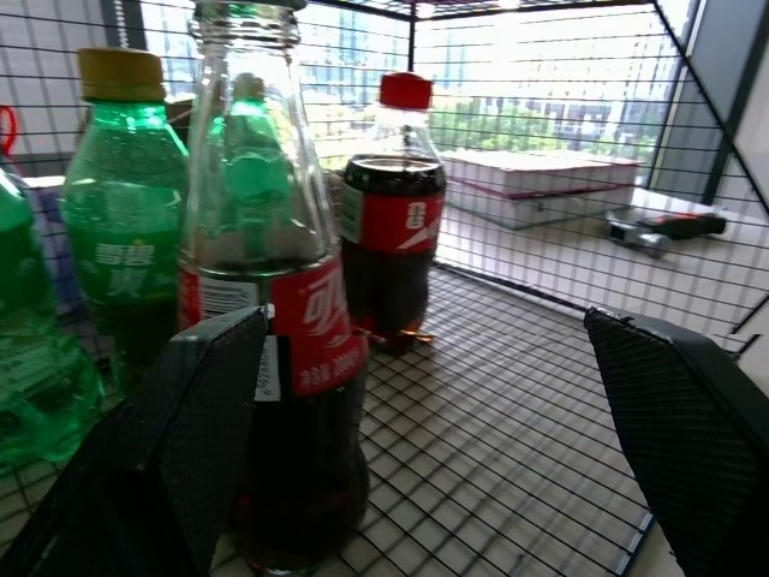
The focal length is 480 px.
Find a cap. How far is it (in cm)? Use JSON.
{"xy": [121, 75], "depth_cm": 17.2}
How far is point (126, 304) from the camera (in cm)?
19.1
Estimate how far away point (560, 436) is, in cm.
23.1
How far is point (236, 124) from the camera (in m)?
0.128
